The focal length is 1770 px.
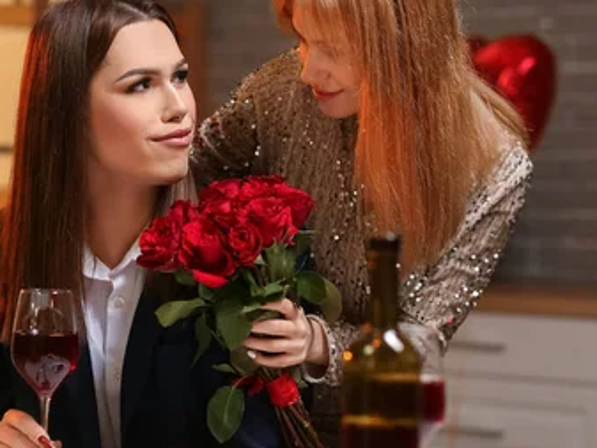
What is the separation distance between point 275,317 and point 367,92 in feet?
1.68

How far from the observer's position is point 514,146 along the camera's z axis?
2519 mm

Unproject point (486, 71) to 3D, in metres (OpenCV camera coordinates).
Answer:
(0.43, -0.35, 4.00)

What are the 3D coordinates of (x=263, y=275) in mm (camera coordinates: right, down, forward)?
(-39, 56, 1929)

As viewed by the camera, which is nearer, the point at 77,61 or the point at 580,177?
the point at 77,61

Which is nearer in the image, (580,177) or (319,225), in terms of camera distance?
(319,225)

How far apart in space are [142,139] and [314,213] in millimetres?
434

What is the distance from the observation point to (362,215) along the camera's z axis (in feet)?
8.11

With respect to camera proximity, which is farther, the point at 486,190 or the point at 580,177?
the point at 580,177

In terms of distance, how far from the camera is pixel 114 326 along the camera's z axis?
220 cm

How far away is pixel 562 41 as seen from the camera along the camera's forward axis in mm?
4568

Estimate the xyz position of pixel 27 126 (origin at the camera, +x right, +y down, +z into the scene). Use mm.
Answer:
(-339, -122, 2219)

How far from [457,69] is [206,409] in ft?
2.02

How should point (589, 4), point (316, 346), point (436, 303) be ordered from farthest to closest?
point (589, 4) → point (436, 303) → point (316, 346)

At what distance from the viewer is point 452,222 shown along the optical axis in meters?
2.42

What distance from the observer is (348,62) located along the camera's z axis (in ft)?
7.69

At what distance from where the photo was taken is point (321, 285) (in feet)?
6.57

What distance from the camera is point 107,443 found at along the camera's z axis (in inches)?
86.2

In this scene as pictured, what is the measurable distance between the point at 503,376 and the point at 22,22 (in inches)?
72.2

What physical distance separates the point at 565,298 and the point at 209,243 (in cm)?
228

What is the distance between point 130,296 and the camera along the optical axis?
221cm

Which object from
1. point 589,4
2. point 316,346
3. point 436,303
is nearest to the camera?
point 316,346

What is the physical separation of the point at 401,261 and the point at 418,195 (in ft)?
0.32
